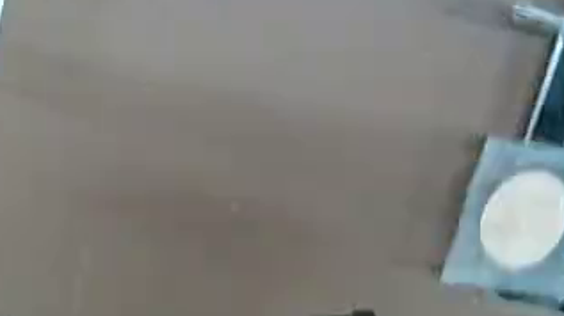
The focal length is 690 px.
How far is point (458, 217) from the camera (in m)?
0.576
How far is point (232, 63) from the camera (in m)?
0.557
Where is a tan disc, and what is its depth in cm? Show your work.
Location: (525, 219)
Edges: (492, 256), (560, 179)
Apparent size = sqrt((560 - 492)^2 + (256 - 179)^2) = 103 px
Actual size ≈ 8.3 cm
Distance = focal length * actual size / apparent size = 690 * 8.3 / 103 = 55.6 cm
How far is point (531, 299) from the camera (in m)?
0.579
